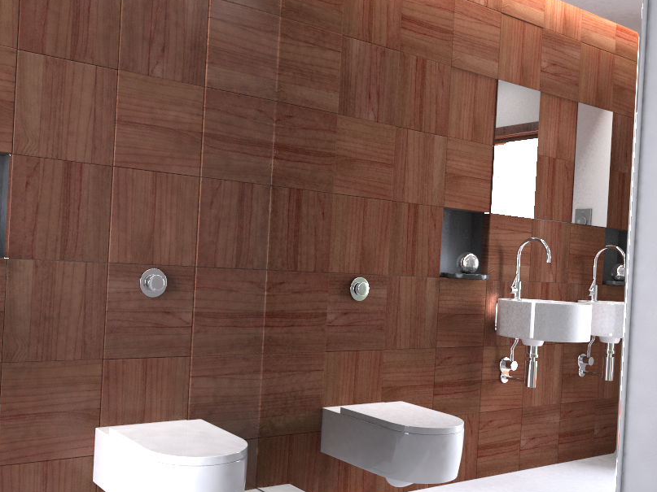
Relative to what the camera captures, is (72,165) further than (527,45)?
Yes

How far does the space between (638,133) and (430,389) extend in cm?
85

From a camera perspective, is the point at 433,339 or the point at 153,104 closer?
the point at 433,339

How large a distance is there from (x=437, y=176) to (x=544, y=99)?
37cm

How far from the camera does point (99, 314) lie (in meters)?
2.33

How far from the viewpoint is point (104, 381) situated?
2.34 metres

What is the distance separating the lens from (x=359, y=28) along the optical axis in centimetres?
235

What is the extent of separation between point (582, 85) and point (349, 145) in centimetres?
84

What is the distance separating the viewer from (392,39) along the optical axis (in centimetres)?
222

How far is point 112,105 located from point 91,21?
268mm

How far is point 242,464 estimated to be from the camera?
2.06m

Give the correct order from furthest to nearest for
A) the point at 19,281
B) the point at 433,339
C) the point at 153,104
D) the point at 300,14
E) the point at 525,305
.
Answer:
1. the point at 300,14
2. the point at 153,104
3. the point at 19,281
4. the point at 433,339
5. the point at 525,305

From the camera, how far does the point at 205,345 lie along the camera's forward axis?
2.55 metres

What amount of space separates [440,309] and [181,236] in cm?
99

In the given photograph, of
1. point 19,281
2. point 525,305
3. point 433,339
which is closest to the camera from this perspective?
point 525,305

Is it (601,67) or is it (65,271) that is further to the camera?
(65,271)

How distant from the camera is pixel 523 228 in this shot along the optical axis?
1.79 m

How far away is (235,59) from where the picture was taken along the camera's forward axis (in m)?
2.62

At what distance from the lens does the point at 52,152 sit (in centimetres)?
224

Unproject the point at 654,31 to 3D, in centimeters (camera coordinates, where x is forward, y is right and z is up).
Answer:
(158, 69, 46)

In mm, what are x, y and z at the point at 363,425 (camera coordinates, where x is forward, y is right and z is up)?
(2216, 108, -555)

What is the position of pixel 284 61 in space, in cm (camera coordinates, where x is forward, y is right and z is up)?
(269, -16, 68)

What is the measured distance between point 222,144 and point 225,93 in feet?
0.60
